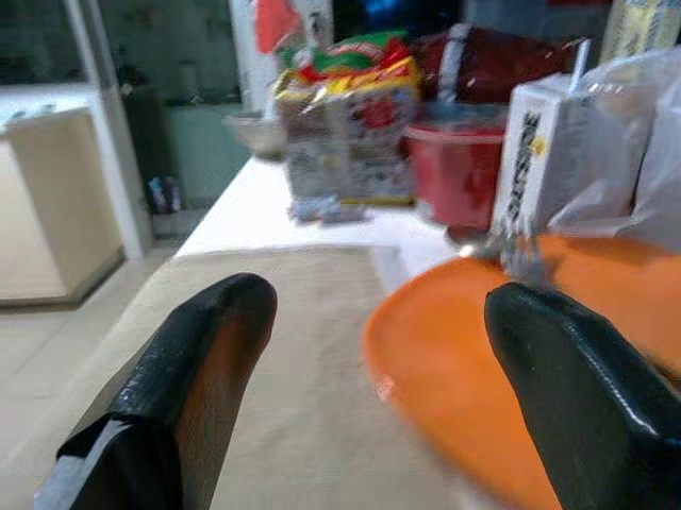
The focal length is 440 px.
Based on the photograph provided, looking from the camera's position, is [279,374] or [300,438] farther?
[279,374]

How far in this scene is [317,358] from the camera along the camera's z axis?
0.752 ft

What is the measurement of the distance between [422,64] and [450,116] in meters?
0.068

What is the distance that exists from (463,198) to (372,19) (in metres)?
0.288

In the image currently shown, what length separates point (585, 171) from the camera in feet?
0.966

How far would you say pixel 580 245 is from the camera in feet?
0.982

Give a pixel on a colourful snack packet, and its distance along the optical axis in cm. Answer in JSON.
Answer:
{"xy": [341, 116], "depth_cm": 42.4}

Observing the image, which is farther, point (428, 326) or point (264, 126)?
point (264, 126)

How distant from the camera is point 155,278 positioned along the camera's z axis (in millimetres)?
327

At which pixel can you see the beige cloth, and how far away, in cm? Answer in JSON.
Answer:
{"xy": [287, 360], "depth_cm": 22.8}

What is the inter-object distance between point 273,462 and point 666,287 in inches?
9.64

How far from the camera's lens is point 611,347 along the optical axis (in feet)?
0.217

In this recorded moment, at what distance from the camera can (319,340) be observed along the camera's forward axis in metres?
0.243

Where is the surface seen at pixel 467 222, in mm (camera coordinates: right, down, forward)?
(107, -28, 378)

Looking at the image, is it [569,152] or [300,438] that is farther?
[569,152]

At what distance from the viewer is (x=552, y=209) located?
309mm

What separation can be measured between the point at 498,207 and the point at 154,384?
0.335 meters

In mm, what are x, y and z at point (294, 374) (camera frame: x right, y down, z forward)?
(-25, 61, 218)

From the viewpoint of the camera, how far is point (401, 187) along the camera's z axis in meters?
0.442

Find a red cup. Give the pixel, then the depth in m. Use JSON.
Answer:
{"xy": [458, 175], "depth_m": 0.361}

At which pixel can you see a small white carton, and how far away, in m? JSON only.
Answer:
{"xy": [543, 149], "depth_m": 0.294}
